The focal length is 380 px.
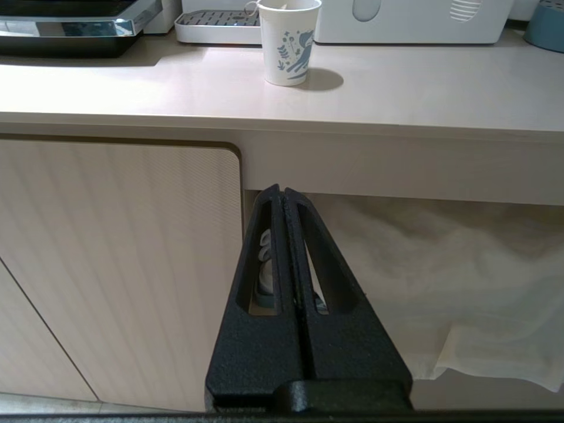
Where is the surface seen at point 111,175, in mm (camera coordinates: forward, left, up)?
(468, 216, 46)

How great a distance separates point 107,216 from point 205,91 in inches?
8.72

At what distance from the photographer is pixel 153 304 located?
65.6 centimetres

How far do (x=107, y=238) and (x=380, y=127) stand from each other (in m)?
0.408

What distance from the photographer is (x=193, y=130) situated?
436 millimetres

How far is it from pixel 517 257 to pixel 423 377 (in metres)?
0.286

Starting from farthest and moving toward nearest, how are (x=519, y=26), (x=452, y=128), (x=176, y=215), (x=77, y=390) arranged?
(x=77, y=390) → (x=519, y=26) → (x=176, y=215) → (x=452, y=128)

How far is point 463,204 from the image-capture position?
0.738 meters

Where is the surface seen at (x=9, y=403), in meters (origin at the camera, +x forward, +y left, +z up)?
(1.004, 0.768, -0.543)

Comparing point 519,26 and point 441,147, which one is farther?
point 519,26

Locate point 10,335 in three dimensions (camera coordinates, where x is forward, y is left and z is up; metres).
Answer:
(0.766, 0.582, -0.266)

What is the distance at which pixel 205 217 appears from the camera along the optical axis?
51.3cm

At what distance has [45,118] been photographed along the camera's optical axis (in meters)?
0.421

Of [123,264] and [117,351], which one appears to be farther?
[117,351]

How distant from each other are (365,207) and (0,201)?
2.004 ft

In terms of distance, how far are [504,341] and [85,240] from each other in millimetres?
772

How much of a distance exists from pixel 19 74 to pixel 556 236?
898mm

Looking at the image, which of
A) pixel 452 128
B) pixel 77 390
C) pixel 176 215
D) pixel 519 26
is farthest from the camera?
pixel 77 390

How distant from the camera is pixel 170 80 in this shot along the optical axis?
489mm

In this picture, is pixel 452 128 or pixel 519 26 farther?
pixel 519 26

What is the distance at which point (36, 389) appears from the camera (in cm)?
96.1

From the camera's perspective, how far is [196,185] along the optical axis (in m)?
0.476

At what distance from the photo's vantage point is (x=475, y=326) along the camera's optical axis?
770mm
